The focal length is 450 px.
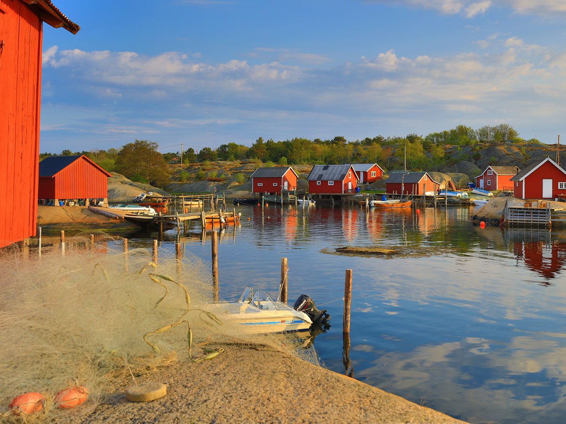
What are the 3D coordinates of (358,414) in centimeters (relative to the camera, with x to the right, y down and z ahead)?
(122, 328, 732)

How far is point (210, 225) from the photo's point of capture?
4559cm

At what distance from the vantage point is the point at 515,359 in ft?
37.8

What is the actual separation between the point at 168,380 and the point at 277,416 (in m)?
2.46

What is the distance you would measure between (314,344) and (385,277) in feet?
30.6

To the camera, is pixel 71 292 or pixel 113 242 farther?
pixel 113 242

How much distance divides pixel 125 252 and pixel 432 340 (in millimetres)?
8715

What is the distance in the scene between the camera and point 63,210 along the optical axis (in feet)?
134

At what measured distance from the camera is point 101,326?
807 cm

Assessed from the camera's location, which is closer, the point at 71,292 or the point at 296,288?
the point at 71,292

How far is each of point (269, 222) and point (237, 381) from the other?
4256cm

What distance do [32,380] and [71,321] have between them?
3.51 feet

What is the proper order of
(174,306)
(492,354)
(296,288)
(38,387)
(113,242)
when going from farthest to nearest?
(113,242)
(296,288)
(492,354)
(174,306)
(38,387)

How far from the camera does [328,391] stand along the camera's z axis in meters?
8.36

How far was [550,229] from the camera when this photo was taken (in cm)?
4199

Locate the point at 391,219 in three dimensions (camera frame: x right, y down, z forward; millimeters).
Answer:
(13042, 867, 54367)

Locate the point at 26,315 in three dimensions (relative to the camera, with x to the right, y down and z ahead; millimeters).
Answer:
(-4327, 1743, 7732)

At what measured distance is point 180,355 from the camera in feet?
31.4

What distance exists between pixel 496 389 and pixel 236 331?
6.09m

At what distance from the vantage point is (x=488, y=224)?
47452 mm

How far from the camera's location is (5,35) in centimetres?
1225

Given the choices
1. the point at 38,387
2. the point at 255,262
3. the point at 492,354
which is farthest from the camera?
the point at 255,262

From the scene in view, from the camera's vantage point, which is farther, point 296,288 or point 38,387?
point 296,288
